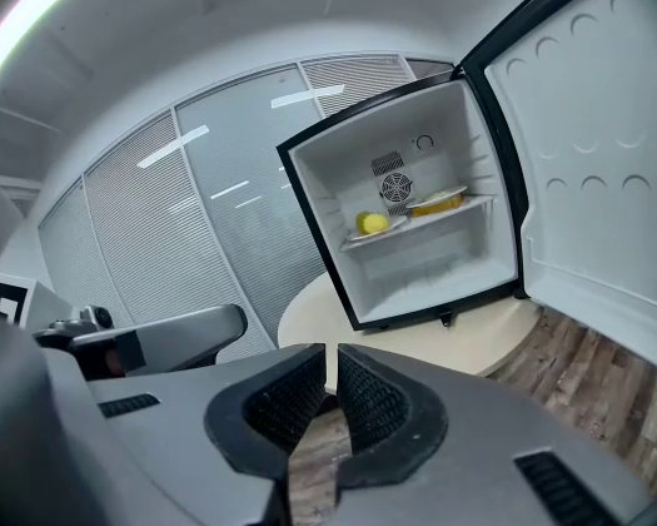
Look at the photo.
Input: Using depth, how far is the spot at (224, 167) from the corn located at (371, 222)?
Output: Around 131.0 cm, point to point.
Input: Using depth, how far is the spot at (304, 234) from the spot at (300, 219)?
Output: Around 11.5 cm, point to point.
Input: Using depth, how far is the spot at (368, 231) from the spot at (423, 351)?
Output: Around 27.2 cm, point to point.
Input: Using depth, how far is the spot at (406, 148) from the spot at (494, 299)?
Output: Around 44.5 cm, point to point.
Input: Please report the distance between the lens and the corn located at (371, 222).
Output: Roughly 39.1 cm.
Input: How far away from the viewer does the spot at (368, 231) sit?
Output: 40.3 cm, roughly.
